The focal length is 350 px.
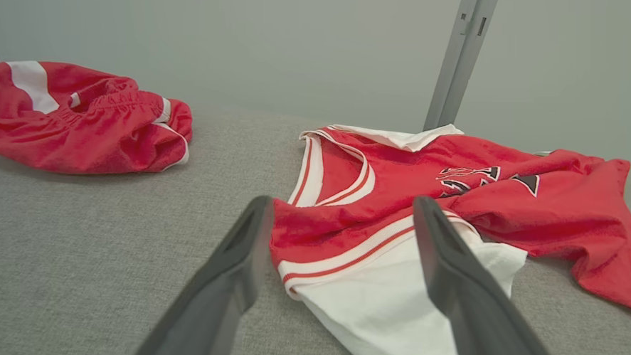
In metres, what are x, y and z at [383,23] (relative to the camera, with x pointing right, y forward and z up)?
(0.139, 0.697, 0.310)

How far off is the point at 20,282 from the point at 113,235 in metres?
0.058

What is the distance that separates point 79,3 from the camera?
0.716 meters

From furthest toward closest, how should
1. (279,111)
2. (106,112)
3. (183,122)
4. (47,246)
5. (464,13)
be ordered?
(279,111) > (464,13) > (183,122) > (106,112) > (47,246)

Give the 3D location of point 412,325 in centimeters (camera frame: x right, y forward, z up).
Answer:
(5.7, 19.9, -8.7)

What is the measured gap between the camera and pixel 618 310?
232 millimetres

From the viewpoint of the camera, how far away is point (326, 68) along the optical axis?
2.466ft

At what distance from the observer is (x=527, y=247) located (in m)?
0.270

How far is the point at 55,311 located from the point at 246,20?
64.7 cm

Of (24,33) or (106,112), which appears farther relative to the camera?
(24,33)

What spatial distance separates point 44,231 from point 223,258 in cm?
23.8

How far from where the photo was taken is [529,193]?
306 mm

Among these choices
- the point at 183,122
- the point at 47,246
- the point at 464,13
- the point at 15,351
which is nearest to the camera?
the point at 15,351

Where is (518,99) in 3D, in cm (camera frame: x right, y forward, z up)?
(46.3, 76.7, 17.7)

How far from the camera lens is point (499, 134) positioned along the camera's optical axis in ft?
2.660

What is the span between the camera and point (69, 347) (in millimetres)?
184

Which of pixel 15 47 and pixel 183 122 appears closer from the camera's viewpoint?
pixel 183 122

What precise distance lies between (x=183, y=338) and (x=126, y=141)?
267 mm

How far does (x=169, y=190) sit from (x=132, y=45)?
0.600 m

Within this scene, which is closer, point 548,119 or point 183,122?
point 183,122

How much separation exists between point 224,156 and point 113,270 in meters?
0.157

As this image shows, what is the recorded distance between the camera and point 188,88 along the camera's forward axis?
2.609ft

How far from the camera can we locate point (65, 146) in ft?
0.939
